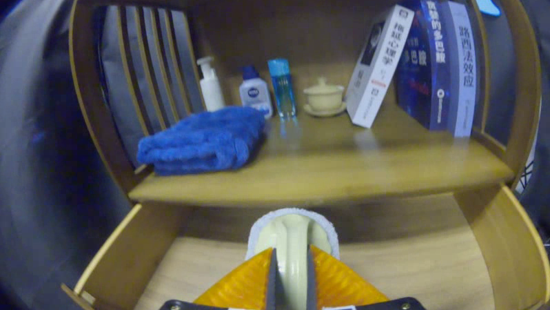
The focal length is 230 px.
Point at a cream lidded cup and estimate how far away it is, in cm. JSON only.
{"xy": [324, 96], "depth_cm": 39.6}
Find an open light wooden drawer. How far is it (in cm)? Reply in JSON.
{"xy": [459, 279], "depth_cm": 19.3}
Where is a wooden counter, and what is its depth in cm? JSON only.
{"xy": [328, 173], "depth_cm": 25.7}
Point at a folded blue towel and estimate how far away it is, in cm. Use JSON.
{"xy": [204, 141], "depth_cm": 27.8}
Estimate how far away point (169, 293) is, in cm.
24.9
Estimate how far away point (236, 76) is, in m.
0.500
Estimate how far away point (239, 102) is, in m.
0.537
